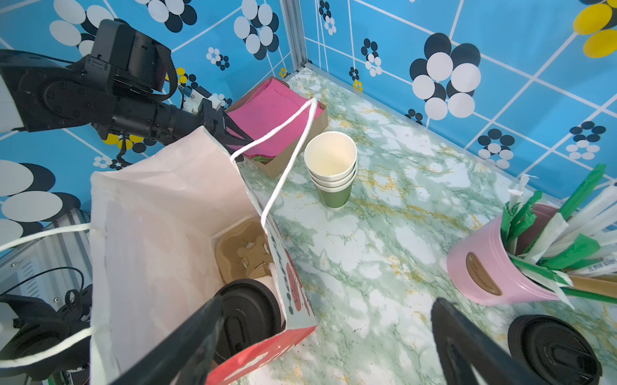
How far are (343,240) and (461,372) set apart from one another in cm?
35.6

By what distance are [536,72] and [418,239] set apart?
1.085 ft

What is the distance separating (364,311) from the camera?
0.37 m

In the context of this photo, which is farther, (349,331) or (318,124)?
(318,124)

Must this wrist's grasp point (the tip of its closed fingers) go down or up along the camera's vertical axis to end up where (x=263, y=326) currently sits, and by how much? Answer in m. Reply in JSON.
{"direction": "down", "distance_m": 0.086}

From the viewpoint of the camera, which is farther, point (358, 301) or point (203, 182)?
point (358, 301)

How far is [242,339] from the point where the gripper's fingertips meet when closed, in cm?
18.1

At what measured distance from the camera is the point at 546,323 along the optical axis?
311 mm

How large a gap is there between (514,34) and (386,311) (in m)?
0.48

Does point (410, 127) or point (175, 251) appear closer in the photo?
point (175, 251)

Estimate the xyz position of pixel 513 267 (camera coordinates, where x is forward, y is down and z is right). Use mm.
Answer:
(244, 84, 218)

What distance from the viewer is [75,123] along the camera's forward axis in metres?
0.23

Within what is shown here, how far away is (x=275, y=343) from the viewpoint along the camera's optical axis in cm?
16.0

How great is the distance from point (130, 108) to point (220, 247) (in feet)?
0.77

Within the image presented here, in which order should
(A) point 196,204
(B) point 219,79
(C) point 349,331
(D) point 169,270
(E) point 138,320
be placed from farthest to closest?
1. (B) point 219,79
2. (C) point 349,331
3. (A) point 196,204
4. (D) point 169,270
5. (E) point 138,320

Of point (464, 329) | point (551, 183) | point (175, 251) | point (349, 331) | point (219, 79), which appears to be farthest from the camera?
point (219, 79)

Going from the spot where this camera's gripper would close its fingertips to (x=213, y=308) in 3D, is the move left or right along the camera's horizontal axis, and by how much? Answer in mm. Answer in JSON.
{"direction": "left", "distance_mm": 49}

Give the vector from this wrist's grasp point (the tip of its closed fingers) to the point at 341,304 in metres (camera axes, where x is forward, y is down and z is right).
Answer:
(0.279, 0.138, 0.036)

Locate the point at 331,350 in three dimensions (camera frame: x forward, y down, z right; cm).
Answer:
(34.4, 24.2, 1.8)

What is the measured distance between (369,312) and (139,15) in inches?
26.85

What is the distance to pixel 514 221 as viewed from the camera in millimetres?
231

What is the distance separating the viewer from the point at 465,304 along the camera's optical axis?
1.188 ft

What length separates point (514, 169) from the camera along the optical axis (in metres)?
0.48

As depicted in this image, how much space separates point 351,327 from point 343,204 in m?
0.21

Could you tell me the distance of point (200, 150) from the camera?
24.1 cm

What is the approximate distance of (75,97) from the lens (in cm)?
22.5

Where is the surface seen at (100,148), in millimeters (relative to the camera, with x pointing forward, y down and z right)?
(488, -85, -500)
